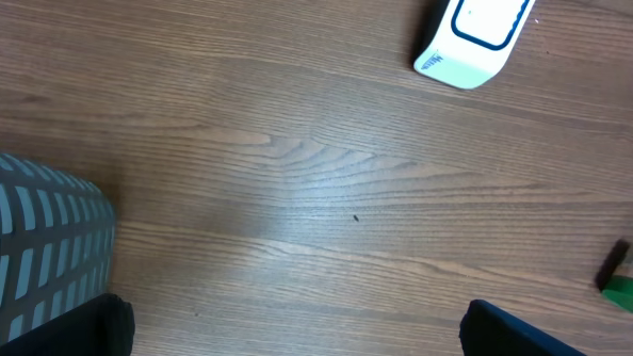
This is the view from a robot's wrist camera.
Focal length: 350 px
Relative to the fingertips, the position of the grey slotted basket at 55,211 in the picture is higher.
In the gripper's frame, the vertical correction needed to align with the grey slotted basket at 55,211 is 1.4 inches down.
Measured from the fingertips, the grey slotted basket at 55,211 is 7.8 inches away.
